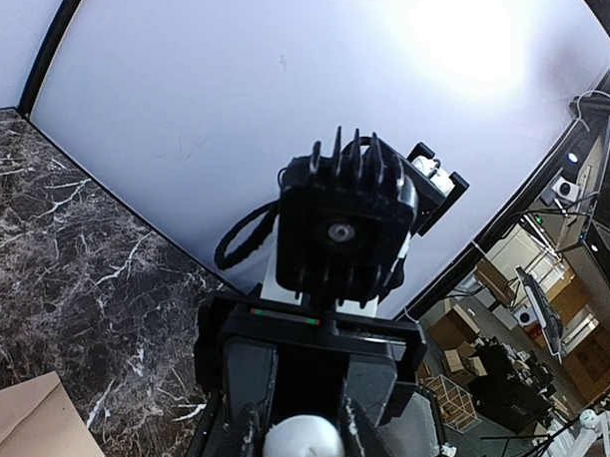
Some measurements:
In camera coordinates, the point at (x=311, y=54) has a depth of 55.1 cm.
Of the point at (x=142, y=64) and the point at (x=91, y=349), the one farther from the camera is the point at (x=142, y=64).
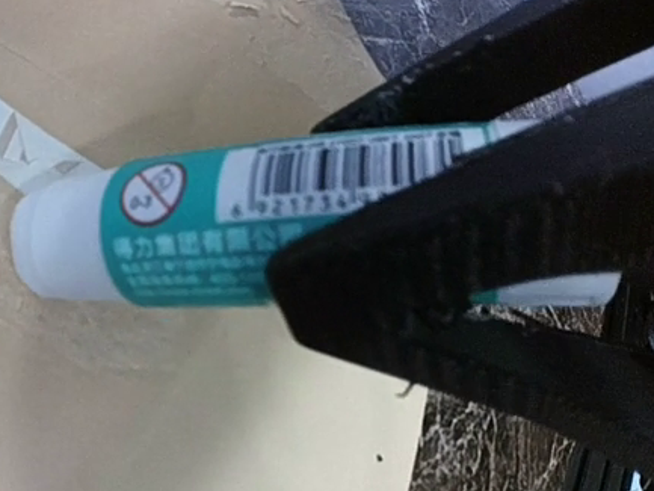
In camera coordinates, the point at (x=148, y=289) has a depth of 6.8 cm.
Of the point at (x=219, y=328) and the point at (x=212, y=14), the one farther from the camera is the point at (x=212, y=14).
